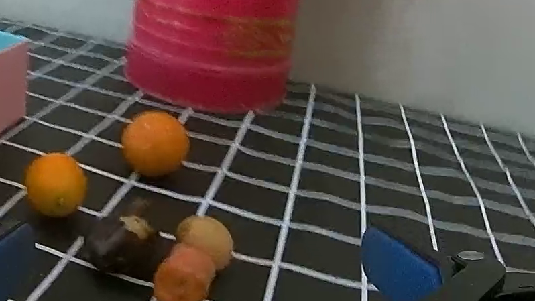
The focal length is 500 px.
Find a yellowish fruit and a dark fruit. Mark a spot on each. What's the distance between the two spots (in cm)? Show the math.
Yellowish fruit: pixel (207, 238), depth ≈ 21.5 cm
Dark fruit: pixel (127, 241), depth ≈ 20.3 cm
Difference across the image ≈ 3.4 cm
Depth difference = 21.5 - 20.3 = 1.2 cm
Straight-line distance = √(difference across the image² + depth difference²) = √(3.4² + 1.2²) = 3.6 cm
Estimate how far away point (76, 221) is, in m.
0.246
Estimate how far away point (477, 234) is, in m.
0.281
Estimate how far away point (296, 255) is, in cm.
24.8
